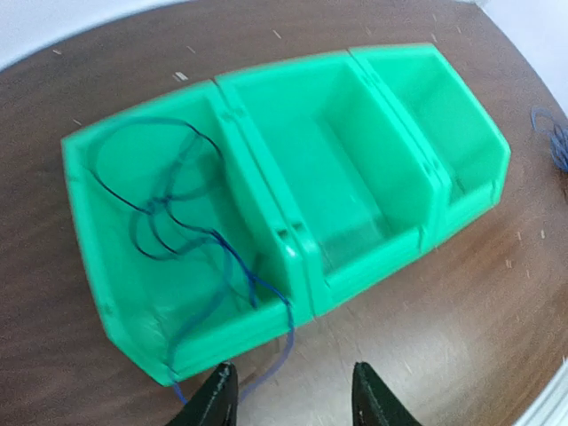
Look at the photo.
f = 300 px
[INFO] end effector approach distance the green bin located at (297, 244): 8.8cm.
